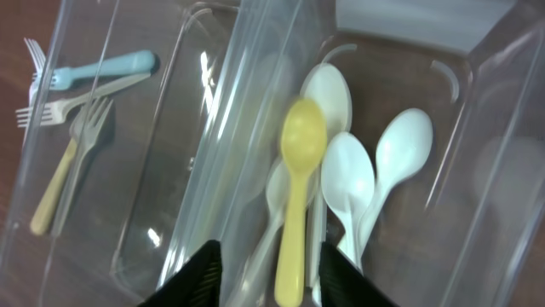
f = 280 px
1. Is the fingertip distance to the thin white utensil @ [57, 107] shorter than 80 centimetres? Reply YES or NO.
YES
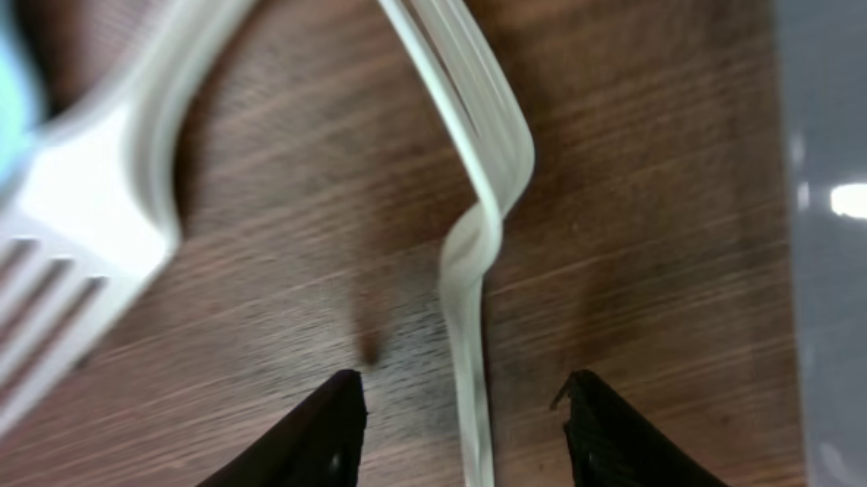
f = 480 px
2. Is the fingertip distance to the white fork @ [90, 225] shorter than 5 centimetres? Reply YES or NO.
NO
